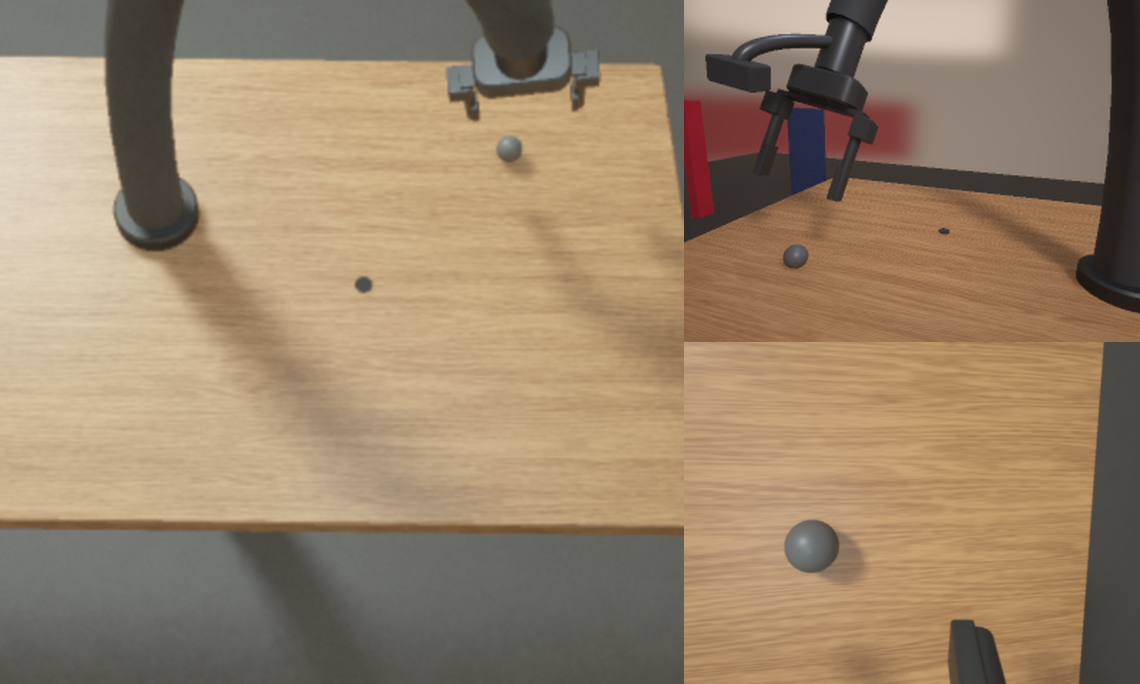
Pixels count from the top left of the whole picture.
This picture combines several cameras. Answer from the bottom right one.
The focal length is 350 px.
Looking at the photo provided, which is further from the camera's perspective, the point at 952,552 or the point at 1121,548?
the point at 1121,548

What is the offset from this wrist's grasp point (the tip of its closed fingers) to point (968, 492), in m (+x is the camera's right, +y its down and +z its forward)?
(0.070, -0.054, 0.110)

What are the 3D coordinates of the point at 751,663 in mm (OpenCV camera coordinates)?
(-96, 89, 209)

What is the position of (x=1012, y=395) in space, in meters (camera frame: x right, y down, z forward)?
(0.062, -0.073, 0.218)

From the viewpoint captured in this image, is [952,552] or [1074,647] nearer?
[952,552]

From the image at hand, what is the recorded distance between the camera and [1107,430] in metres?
1.197

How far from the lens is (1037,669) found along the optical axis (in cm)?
25.1

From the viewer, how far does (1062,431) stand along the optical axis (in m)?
0.228

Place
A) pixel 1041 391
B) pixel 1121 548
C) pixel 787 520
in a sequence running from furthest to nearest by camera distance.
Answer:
pixel 1121 548 > pixel 1041 391 > pixel 787 520

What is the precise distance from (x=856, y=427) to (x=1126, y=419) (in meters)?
1.297

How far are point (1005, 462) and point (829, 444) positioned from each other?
0.110 metres

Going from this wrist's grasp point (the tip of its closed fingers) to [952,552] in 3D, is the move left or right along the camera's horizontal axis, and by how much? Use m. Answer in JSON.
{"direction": "right", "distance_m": 0.060}

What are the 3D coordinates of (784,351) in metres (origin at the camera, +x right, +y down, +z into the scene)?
(-0.069, -0.087, 0.189)

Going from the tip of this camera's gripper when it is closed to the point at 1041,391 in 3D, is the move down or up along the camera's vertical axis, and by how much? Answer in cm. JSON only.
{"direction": "up", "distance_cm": 11.7}

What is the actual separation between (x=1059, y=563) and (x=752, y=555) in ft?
0.650

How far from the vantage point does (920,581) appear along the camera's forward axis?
0.223 m

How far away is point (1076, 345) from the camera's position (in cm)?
22.2

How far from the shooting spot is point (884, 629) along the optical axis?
0.731ft

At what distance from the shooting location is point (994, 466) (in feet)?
0.729

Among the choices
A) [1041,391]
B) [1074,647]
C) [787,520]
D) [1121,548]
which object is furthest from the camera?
[1121,548]

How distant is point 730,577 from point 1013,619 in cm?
18.2

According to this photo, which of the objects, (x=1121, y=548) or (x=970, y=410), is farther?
(x=1121, y=548)

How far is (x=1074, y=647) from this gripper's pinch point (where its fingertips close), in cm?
21.7

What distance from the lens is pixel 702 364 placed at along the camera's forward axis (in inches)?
7.17

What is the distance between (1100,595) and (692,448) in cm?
140.6

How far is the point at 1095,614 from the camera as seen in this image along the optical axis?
1.293 meters

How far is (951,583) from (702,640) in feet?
0.495
